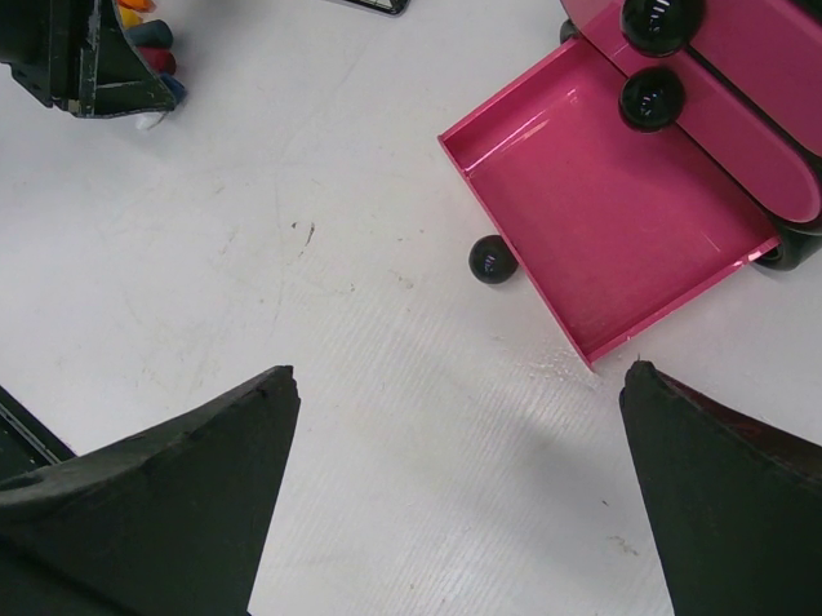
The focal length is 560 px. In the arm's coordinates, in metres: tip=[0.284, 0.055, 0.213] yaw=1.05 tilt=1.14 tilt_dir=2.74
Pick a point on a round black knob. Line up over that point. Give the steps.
Round black knob: at (647, 27)
Going straight down, the gripper lands at: (546, 416)
Offset right in the image ≈ 0.061 m
Offset up in the image ≈ 0.134 m
Image right, in the arm's axes = (cos(yaw), sin(yaw)) = (cos(1.05), sin(1.05)) = (0.498, 0.867)
Image up, in the arm's axes = (-sin(yaw), cos(yaw)) = (-0.867, 0.498)
Move = offset right * image right + offset up * image up = 0.061 * (0.498, 0.867) + 0.134 * (-0.867, 0.498) = (-0.086, 0.120) m
New position = tip + move = (0.284, 0.055) + (-0.086, 0.120) = (0.198, 0.175) m
Distance to move = sqrt((-0.086)^2 + 0.120^2) = 0.148 m
Lined up before moving (within 0.02 m)? 0.148 >= 0.02, so no
